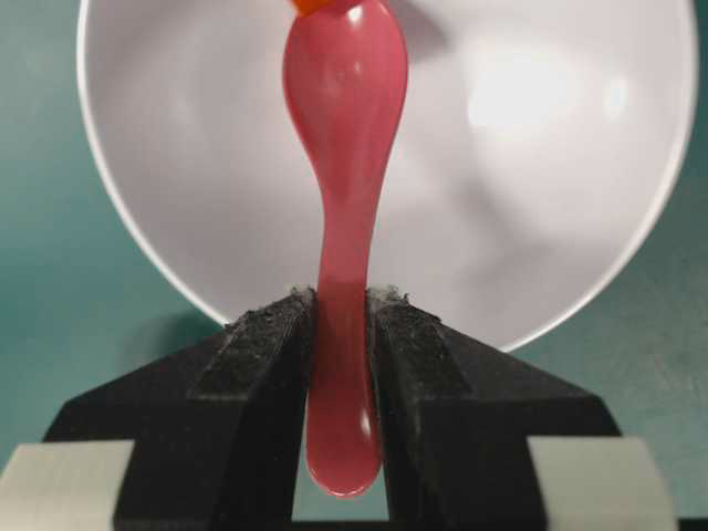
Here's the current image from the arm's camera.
Determine whether the spoon near 343,133 is positioned farther from the camera than the spot at pixel 528,242. (yes/no)

no

Determine whether the spot at pixel 112,170 is positioned farther from the camera than the spot at pixel 553,356. (yes/no)

no

Determine whether the spot at pixel 644,511 is positioned farther from the camera than the spot at pixel 652,108. (yes/no)

no

In this picture, how far from the camera is the spot at pixel 482,419 in millimeters? Leave out the unit.

80

Give me the depth of the spot at pixel 569,454. I need it in millimeters. Leave out the unit.

75

Please give distance of the spoon near 343,133 from the spot at pixel 644,511. I need it in millimeters. Leave out the unit.

116

